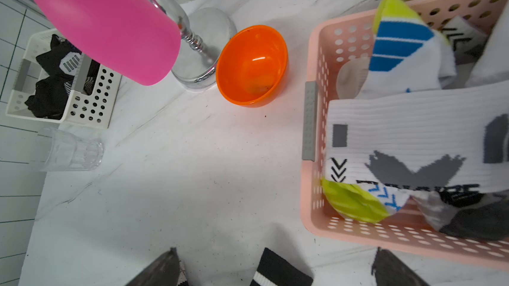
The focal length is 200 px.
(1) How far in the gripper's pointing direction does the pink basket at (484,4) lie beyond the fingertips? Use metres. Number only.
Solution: 0.153
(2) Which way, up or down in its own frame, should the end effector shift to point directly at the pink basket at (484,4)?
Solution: up
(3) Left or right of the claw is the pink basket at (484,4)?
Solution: right
